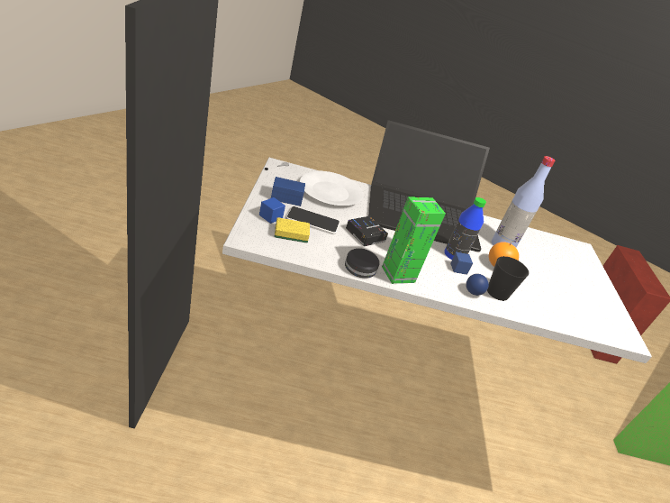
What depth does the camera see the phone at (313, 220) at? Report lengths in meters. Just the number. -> 1.40
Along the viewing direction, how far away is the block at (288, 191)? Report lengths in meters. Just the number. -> 1.43
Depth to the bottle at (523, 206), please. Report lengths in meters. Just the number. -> 1.44
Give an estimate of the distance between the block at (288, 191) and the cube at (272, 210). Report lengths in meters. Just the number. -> 0.12
